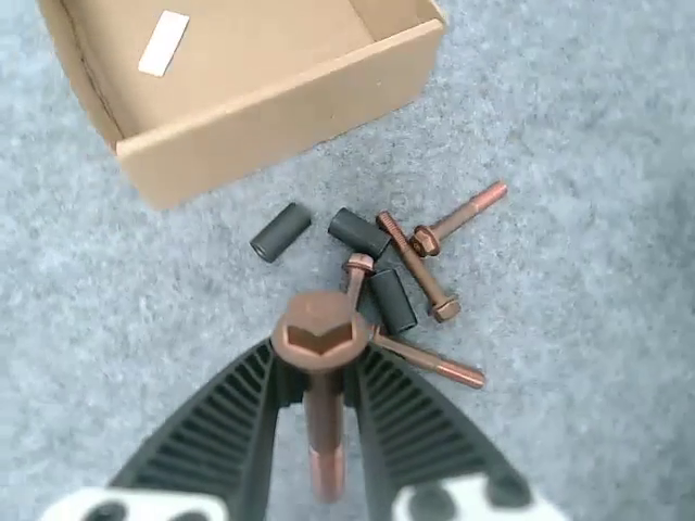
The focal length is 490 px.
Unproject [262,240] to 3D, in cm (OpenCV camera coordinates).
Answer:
(-4.7, -1.2, 27.6)

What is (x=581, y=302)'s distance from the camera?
11.75 inches

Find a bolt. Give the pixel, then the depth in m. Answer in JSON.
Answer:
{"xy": [317, 339], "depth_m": 0.114}

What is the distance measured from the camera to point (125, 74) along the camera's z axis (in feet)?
1.052

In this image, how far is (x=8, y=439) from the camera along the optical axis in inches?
9.70

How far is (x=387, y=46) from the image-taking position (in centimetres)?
25.9

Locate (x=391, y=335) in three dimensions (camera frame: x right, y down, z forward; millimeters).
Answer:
(25, 42, 274)

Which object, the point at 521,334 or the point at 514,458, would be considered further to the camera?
the point at 521,334

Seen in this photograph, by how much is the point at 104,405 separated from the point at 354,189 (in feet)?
0.610

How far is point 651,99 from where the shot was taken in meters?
0.351

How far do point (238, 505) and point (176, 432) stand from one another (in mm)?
22

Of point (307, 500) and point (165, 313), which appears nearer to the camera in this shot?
point (307, 500)

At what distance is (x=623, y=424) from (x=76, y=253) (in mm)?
326

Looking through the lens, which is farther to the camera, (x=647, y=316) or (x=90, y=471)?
(x=647, y=316)

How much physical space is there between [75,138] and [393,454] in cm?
30.2

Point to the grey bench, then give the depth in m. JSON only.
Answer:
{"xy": [586, 130], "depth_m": 0.338}

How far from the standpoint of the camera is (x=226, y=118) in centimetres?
24.2

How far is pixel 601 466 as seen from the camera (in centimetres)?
26.9

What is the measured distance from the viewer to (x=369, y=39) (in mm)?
346
